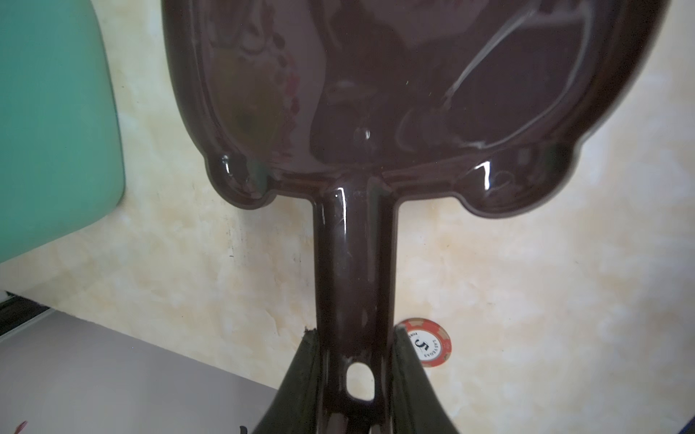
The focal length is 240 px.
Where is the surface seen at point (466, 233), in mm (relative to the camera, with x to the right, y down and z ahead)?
(65, 14, 137)

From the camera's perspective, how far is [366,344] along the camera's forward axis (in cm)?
7.9

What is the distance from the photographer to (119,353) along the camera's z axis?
0.338 m

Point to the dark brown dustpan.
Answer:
[413,94]

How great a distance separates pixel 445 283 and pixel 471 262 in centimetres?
2.0

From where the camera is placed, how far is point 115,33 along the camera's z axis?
0.153m

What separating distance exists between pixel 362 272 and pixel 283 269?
120 mm

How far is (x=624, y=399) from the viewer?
0.147m

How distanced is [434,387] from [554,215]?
14.4cm

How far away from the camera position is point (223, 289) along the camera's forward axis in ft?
0.691

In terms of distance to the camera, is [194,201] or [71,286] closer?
[194,201]

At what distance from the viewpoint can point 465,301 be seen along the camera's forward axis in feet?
0.500

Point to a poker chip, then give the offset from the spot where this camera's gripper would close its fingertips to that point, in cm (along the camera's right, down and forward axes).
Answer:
(426, 344), offset (5.3, 3.9, 7.6)

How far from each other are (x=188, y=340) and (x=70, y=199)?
0.165 metres

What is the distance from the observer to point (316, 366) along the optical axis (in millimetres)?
68

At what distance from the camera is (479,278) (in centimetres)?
14.5

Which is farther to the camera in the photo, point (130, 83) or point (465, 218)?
point (130, 83)

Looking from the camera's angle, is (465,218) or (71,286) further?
(71,286)

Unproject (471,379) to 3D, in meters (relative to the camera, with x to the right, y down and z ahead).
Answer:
(0.085, 0.115, 0.173)
